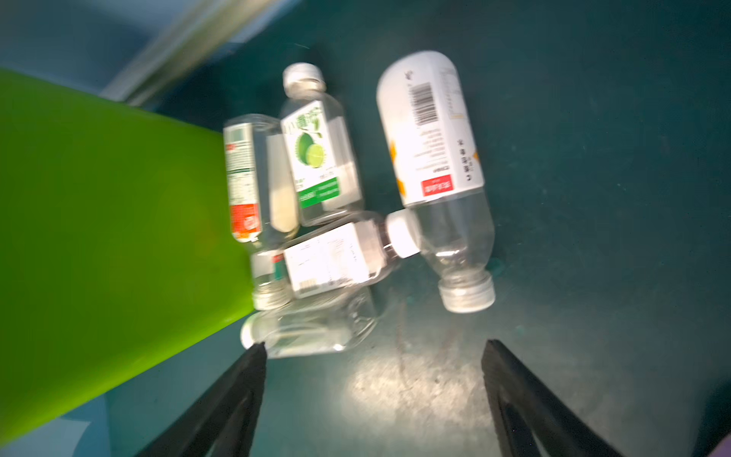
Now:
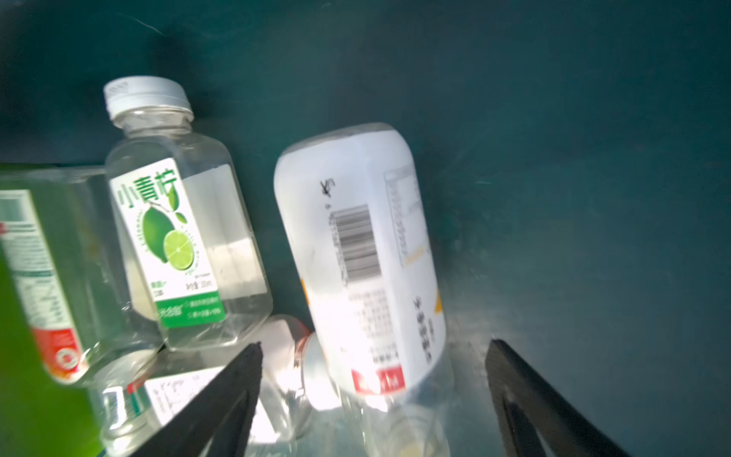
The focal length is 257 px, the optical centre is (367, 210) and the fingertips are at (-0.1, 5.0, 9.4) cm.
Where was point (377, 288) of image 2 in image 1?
[435, 128]
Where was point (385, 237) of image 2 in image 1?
[439, 100]
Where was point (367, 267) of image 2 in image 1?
[430, 116]
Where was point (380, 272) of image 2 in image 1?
[438, 118]
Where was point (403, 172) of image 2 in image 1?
[449, 71]
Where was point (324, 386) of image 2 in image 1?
[402, 229]
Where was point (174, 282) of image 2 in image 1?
[311, 176]
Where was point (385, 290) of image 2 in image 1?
[440, 128]
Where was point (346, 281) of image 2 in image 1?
[418, 125]
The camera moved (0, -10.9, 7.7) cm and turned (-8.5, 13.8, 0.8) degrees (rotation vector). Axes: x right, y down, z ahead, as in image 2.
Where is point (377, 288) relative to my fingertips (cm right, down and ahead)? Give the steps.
Match in image 1: (435, 128)
Lens distortion: small, but non-square pixels can throw off triangulation
Depth ≈ 9.9 cm
Right of the camera ≈ 0.4 cm
Down from the camera ≈ 2.8 cm
From the fingertips = (right, down, depth) − fingertips = (0.4, 2.8, 9.9) − (-0.1, 5.0, 9.4) = (0.5, -2.2, 0.5) cm
Between the fingers? maybe
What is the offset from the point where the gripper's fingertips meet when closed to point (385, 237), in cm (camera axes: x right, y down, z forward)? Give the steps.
Match in image 1: (439, 100)
Lens distortion: small, but non-square pixels can throw off triangulation
Depth ≈ 9.7 cm
Right of the camera = (x − centre x) × depth / focal length = (385 − 367) × 9.7 / 257 = 0.7 cm
Down from the camera = (y − centre y) × depth / focal length = (237 − 210) × 9.7 / 257 = 1.0 cm
From the fingertips = (right, down, depth) − fingertips = (0.7, 1.0, 9.7) − (-0.1, 5.0, 9.4) = (0.8, -4.0, 0.3) cm
Between the fingers? no
